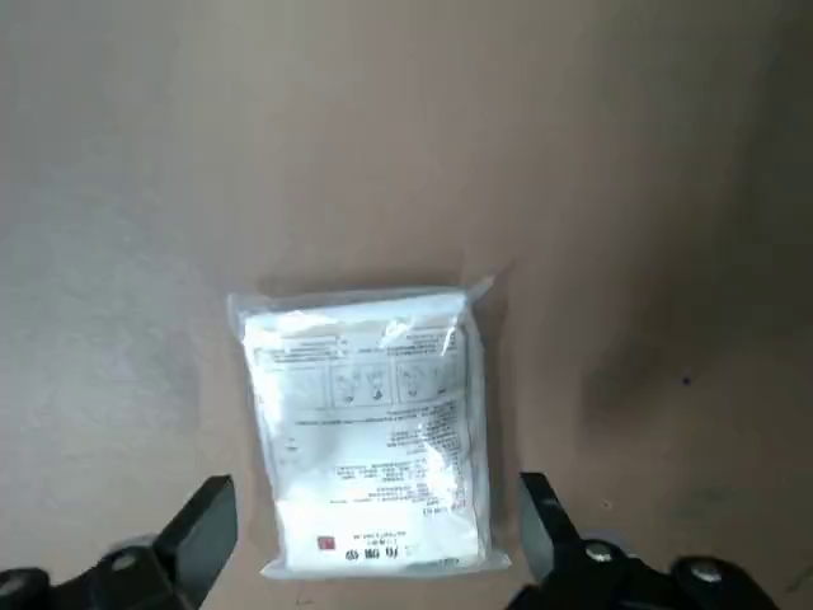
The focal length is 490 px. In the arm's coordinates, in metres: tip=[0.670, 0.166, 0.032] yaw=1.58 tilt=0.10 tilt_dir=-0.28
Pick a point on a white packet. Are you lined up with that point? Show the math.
White packet: pixel (369, 380)
Going straight down, the gripper lands at: (381, 475)
Error right in the image ≈ -0.004 m
Error up in the image ≈ 0.032 m
Image right, in the arm's axes = (cos(yaw), sin(yaw)) = (cos(1.58), sin(1.58)) = (-0.009, 1.000)
Image up, in the arm's axes = (-sin(yaw), cos(yaw)) = (-1.000, -0.009)
Move = error right × image right + error up × image up = -0.004 × (-0.009, 1.000) + 0.032 × (-1.000, -0.009) = (-0.032, -0.004) m
Goal = tip + move = (0.670, 0.166) + (-0.032, -0.004) = (0.638, 0.162) m
Distance to move = √((-0.032)² + (-0.004)²) = 0.032 m
Lined up (within 0.02 m)? 0.032 ≥ 0.02, so no
